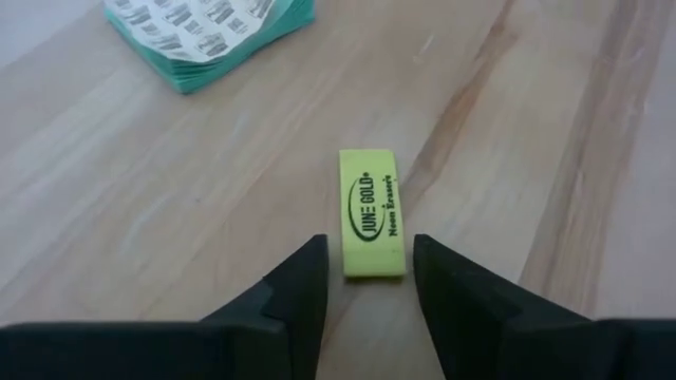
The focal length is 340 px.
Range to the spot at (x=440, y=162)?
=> ~118 millimetres
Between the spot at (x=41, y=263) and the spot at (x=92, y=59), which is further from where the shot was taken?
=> the spot at (x=92, y=59)
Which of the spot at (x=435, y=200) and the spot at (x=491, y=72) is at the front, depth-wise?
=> the spot at (x=435, y=200)
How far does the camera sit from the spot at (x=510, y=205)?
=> ~109 millimetres
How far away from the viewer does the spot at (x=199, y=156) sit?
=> ~127 millimetres
